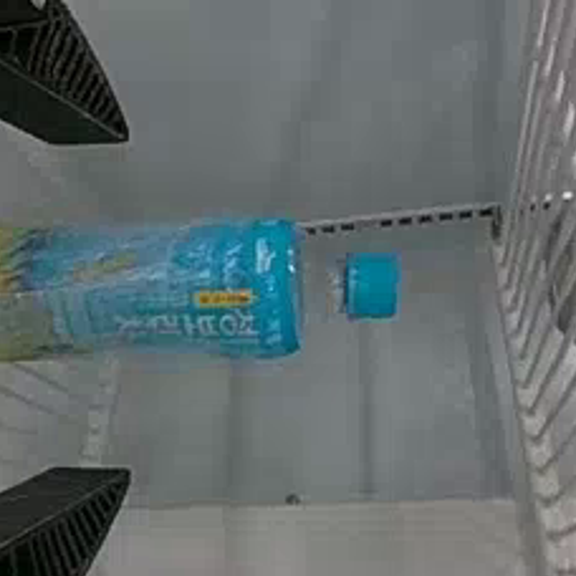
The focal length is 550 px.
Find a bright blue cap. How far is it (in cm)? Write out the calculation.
Pixel: (370, 276)
Edges: (372, 253), (372, 317)
Size in pixels = 317 - 253 = 64 px
Physical size ~ 2.8 cm
Distance from the camera = focal length * physical size / size in pixels = 550 * 2.8 / 64 = 24.1 cm
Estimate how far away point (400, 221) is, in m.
0.397
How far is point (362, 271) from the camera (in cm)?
23.8
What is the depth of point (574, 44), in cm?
19.2
